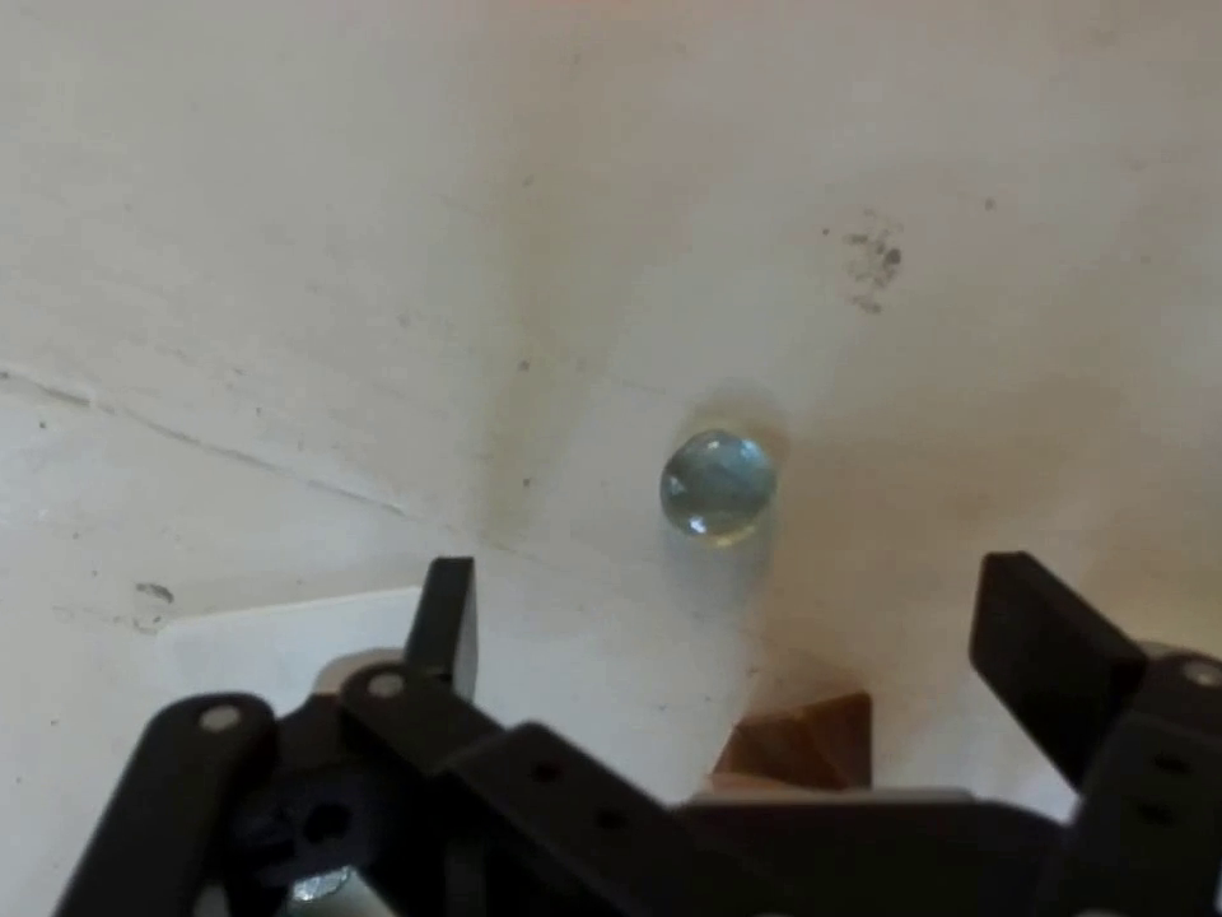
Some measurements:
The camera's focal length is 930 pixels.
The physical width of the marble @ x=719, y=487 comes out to 0.02 m.
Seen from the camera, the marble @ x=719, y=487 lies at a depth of 0.16 m.
